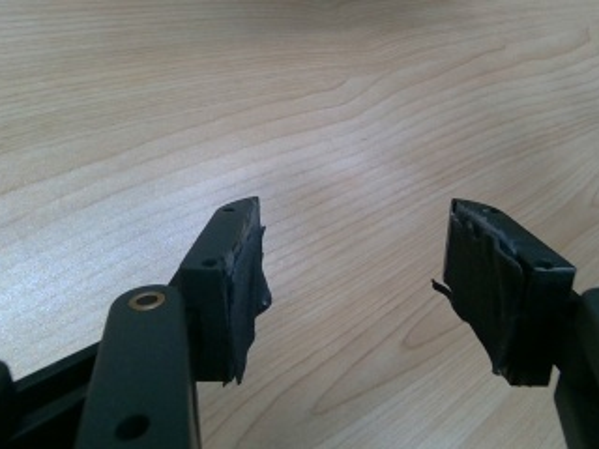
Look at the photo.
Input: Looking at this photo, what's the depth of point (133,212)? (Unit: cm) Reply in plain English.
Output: The distance between the lens and point (133,212) is 15.1 cm.
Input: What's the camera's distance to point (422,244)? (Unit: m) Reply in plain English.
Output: Point (422,244) appears at a camera distance of 0.196 m.
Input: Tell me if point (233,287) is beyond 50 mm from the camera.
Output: yes
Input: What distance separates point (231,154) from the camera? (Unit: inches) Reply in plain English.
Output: The distance from the camera to point (231,154) is 6.9 in.
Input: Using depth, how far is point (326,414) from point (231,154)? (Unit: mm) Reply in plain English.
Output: The distance of point (326,414) from point (231,154) is about 111 mm.
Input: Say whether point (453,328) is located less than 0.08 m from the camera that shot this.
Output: no
